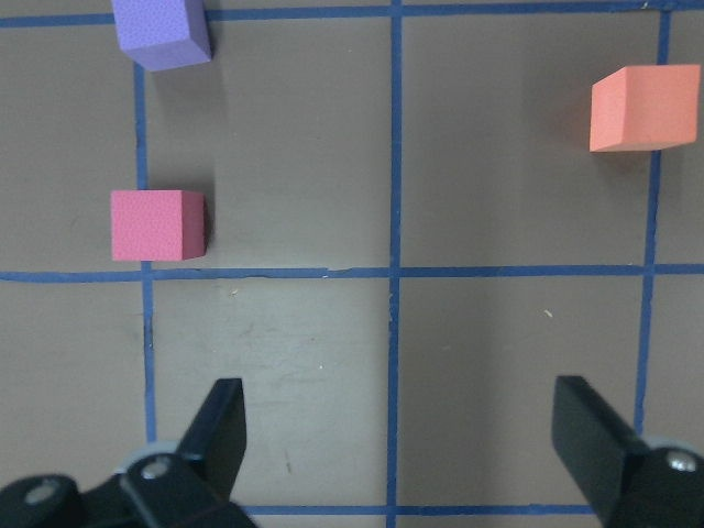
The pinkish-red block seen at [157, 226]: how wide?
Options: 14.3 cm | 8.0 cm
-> 8.0 cm
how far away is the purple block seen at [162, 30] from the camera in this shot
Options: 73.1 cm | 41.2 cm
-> 41.2 cm
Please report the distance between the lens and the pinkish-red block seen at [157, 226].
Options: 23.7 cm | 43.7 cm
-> 43.7 cm
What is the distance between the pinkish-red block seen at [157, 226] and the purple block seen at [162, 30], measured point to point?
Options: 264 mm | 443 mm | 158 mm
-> 158 mm
